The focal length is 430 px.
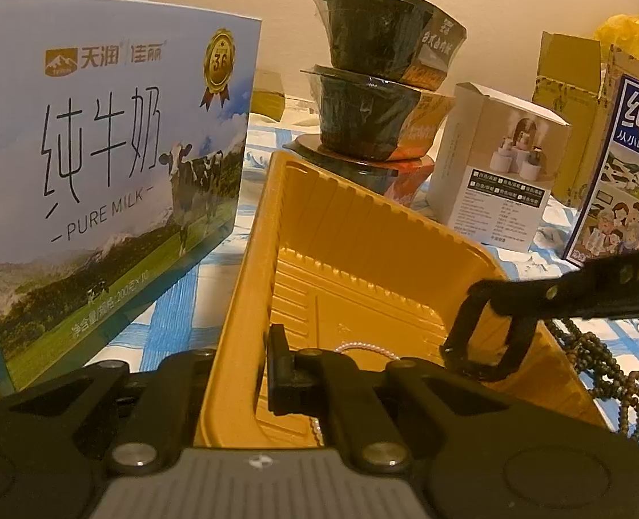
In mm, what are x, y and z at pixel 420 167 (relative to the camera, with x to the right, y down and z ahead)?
(118, -104, 478)

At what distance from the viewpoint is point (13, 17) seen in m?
0.102

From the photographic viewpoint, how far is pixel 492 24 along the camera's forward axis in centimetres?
112.6

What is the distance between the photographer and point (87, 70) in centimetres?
15.1

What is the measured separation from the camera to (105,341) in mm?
235

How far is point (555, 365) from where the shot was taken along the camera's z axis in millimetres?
225

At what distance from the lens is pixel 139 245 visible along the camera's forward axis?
0.798ft

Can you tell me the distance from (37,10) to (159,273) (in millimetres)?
198

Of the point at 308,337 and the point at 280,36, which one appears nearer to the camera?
the point at 308,337

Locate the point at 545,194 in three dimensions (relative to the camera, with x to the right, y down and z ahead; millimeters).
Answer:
(296, -77, 493)

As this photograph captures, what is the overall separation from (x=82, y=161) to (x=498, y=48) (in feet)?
4.518

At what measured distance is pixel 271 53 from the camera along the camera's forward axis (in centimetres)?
110.2

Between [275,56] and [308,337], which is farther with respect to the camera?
[275,56]

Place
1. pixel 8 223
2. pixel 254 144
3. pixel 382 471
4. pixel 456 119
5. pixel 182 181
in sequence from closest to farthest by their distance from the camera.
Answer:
1. pixel 382 471
2. pixel 8 223
3. pixel 182 181
4. pixel 456 119
5. pixel 254 144

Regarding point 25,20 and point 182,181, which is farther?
point 182,181

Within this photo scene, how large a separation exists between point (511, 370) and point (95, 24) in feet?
0.912

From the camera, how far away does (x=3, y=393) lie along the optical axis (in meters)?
0.167

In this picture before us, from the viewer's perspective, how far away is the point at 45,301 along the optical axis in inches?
6.80

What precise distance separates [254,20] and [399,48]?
0.483 ft

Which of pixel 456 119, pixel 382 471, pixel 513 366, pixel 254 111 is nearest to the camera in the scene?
pixel 382 471

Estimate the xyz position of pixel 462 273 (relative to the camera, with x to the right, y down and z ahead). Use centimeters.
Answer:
(12.3, 1.3, 35.1)

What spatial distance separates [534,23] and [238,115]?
51.71 inches

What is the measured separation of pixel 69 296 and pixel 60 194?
0.187ft
